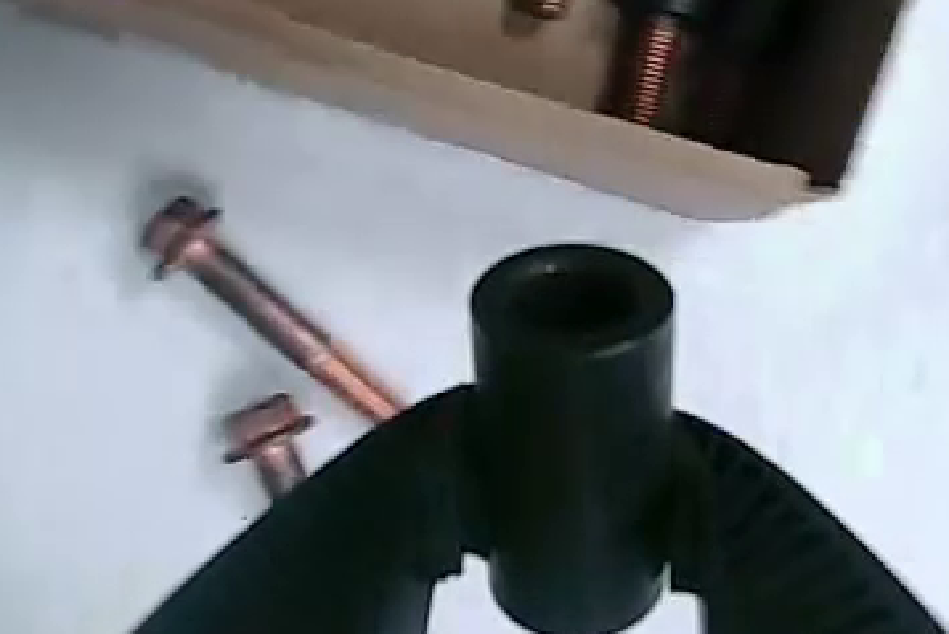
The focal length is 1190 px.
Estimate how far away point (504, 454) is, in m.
0.123
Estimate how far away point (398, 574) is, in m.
0.106
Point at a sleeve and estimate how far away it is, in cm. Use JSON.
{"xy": [576, 401], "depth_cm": 11.6}
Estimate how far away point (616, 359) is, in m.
0.114
